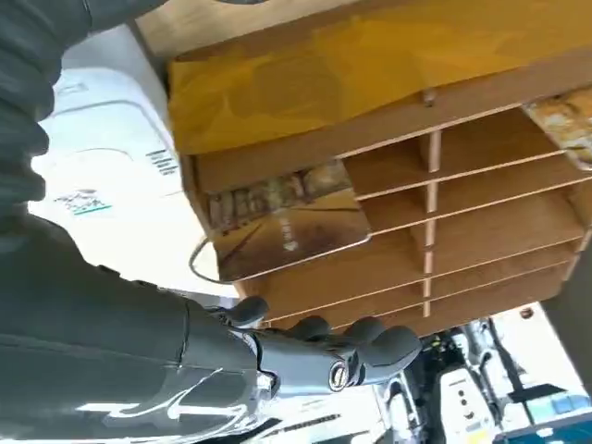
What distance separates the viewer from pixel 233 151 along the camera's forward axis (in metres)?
0.161

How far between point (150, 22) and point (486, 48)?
136 mm

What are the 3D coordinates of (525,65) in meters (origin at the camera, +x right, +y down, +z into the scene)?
(0.093, -0.063, 0.156)

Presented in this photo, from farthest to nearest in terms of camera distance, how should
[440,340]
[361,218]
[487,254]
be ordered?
[440,340] → [487,254] → [361,218]

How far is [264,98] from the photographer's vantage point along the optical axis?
165 mm

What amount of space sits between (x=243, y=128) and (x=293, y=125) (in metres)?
0.020

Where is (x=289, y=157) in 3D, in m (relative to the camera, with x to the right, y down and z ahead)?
(-0.002, -0.025, 0.157)

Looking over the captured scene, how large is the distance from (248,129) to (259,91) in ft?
0.059

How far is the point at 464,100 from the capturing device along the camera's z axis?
154 millimetres

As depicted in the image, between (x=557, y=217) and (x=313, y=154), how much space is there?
16.7cm

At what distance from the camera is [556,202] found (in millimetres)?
232

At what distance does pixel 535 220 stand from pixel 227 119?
7.33 inches

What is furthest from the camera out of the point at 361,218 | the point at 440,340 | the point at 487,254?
the point at 440,340

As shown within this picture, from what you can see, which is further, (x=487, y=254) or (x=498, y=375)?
(x=498, y=375)

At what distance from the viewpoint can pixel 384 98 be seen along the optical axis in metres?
0.157

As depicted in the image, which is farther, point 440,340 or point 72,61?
point 440,340

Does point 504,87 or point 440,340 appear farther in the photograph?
point 440,340

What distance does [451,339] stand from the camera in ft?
6.543

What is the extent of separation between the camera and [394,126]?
0.155m

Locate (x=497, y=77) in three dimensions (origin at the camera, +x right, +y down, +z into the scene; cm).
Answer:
(8.1, -5.8, 15.6)

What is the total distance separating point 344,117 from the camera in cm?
15.8

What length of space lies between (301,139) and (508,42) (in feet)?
0.310

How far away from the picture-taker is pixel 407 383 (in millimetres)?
1938
